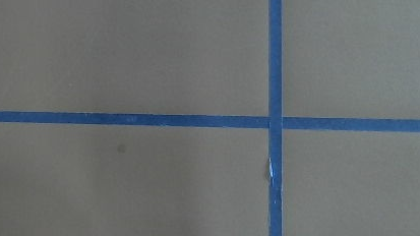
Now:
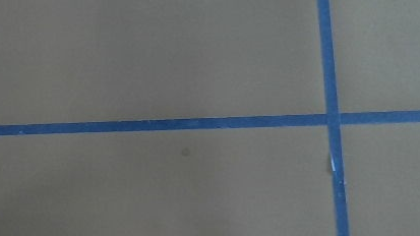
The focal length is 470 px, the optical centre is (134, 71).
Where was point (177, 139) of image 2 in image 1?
[114, 135]
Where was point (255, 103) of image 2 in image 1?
[197, 101]
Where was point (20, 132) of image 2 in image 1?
out of view
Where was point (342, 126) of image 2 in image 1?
[283, 130]
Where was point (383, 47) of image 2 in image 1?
[333, 50]
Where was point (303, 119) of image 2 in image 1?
[245, 121]
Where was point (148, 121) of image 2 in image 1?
[86, 114]
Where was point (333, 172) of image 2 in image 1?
[270, 178]
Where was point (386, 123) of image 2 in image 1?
[330, 130]
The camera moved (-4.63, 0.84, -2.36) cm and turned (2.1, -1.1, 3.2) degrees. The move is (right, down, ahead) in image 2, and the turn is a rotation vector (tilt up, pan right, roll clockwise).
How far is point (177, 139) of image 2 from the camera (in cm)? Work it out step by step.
Same point in image 1: (114, 135)
Lens distortion: small
Corrected for the turn = (114, 135) rotated by (-2.1, 1.1, -3.2) degrees = (127, 153)
Parallax in x = 127 - 177 = -50 px
Pixels from centre = 127 - 134 = -7 px
Depth = (focal length * move right - pixels from centre * move ahead) / parallax = (470 * (-4.63) - (-7) * (-2.36)) / (-50) = (-2176.1 - 16.52) / (-50) = -2192.62 / (-50) = 43.9 cm
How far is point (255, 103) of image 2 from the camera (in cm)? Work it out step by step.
Same point in image 1: (197, 101)
Lens distortion: small
Corrected for the turn = (197, 101) rotated by (-2.1, 1.1, -3.2) degrees = (208, 115)
Parallax in x = 208 - 255 = -47 px
Pixels from centre = 208 - 134 = 74 px
Depth = (focal length * move right - pixels from centre * move ahead) / parallax = (470 * (-4.63) - 74 * (-2.36)) / (-47) = (-2176.1 - (-174.64)) / (-47) = -2001.46 / (-47) = 42.6 cm
